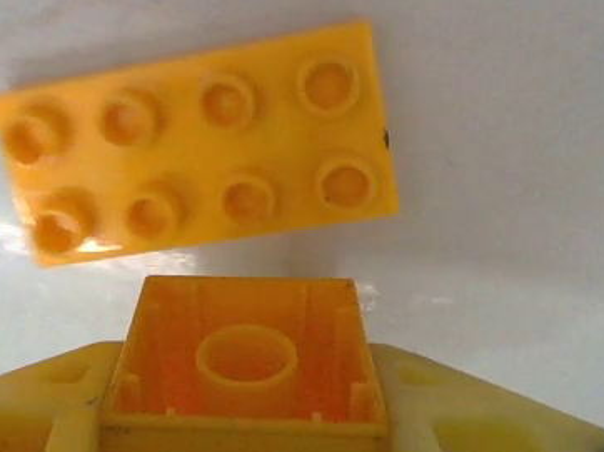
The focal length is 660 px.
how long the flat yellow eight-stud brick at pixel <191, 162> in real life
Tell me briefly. 0.062 m.
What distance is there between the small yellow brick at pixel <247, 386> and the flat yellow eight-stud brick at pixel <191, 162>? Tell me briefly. Looks like 0.037 m.
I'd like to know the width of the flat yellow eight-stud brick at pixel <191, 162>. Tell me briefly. Around 0.031 m across.
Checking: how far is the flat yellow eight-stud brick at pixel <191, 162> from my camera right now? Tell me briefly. Somewhere near 0.105 m.
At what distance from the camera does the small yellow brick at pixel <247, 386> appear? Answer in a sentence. It's roughly 0.081 m from the lens.
